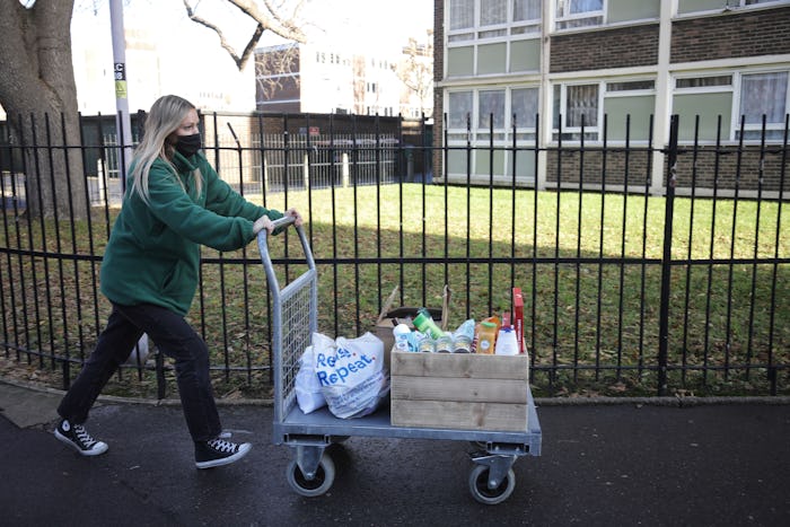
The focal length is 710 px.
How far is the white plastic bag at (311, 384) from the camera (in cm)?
346.1
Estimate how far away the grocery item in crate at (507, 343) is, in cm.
326.2
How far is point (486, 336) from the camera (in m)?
3.32
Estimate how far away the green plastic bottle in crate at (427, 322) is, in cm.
355.9
